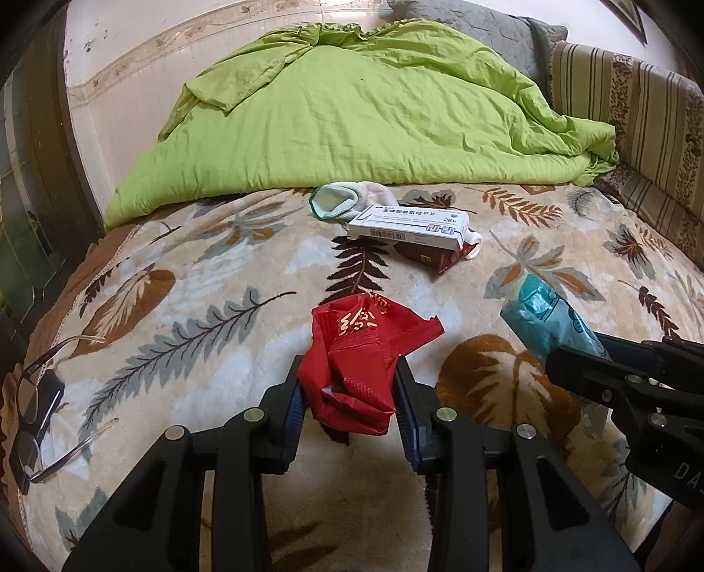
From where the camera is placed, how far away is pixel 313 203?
30.5 centimetres

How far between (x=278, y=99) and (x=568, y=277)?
0.541 metres

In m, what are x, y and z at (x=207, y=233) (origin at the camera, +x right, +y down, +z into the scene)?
(-0.204, -0.085, 0.339)

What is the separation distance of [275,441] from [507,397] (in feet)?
0.483

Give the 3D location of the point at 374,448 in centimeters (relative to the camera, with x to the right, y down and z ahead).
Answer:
(1.3, 8.5, 13.1)

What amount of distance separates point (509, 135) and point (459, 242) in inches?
21.04

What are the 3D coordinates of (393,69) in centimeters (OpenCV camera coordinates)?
(10.5, -54.4, 48.6)

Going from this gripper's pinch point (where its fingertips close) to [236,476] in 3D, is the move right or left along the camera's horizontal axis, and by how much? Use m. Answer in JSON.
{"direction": "left", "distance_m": 0.028}

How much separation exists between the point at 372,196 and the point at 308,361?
25.3 cm

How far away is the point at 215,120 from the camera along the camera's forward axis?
0.389 m

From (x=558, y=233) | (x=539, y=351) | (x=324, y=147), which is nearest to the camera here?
(x=539, y=351)

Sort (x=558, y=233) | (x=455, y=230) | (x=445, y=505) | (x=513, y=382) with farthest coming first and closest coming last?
(x=558, y=233), (x=455, y=230), (x=513, y=382), (x=445, y=505)

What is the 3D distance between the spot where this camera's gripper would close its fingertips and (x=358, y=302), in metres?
0.031

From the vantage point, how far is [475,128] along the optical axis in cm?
47.7

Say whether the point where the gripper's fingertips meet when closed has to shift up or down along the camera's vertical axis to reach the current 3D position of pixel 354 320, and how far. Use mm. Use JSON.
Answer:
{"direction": "up", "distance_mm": 22}

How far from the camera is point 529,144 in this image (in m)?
0.478

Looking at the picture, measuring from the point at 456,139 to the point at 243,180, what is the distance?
1.365 ft

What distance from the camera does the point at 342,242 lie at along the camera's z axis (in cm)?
29.1

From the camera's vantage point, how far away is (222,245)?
31.5cm

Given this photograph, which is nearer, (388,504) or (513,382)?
(388,504)

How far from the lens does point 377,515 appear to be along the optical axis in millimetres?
100

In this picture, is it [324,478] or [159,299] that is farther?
[159,299]

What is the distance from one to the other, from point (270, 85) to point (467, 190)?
1.419ft

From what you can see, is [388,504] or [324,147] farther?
[324,147]

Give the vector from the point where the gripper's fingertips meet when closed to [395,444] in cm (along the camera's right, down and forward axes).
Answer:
(2.5, 4.9, 0.1)

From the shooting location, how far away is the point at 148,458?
0.049 meters

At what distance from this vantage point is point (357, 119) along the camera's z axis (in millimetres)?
420
